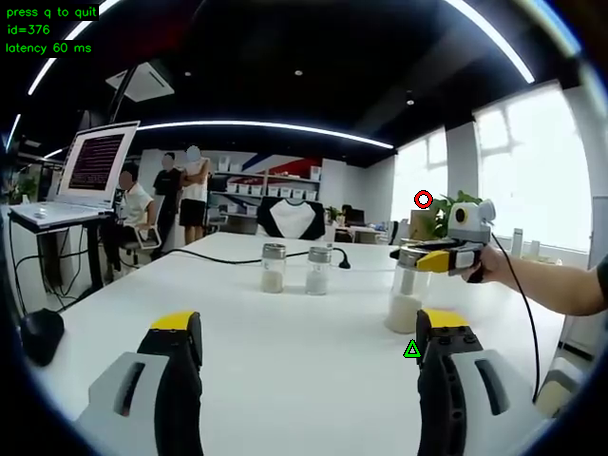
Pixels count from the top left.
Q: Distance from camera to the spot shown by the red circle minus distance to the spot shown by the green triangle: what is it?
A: approximately 2.90 m
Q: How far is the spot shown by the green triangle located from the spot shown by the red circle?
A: approximately 3.49 m
